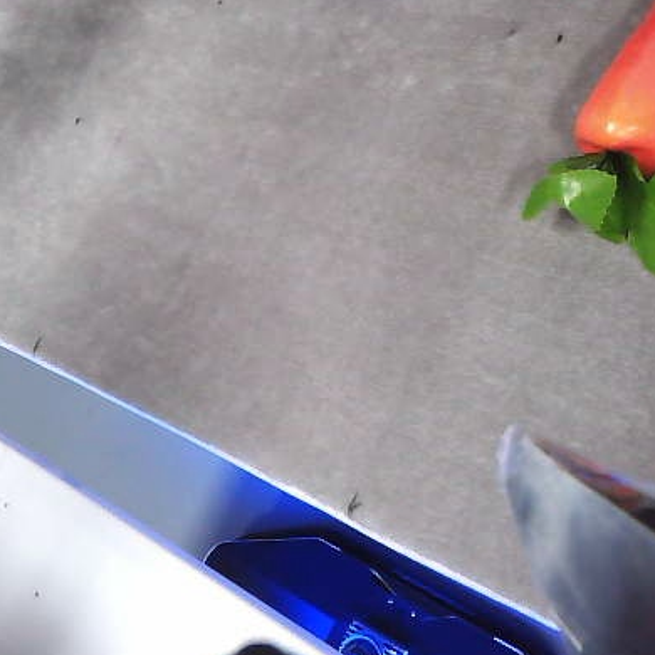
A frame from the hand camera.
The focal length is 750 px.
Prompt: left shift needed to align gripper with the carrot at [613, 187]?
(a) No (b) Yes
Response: a

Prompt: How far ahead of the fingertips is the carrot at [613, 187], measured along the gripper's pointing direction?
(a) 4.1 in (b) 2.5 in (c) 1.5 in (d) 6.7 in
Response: d

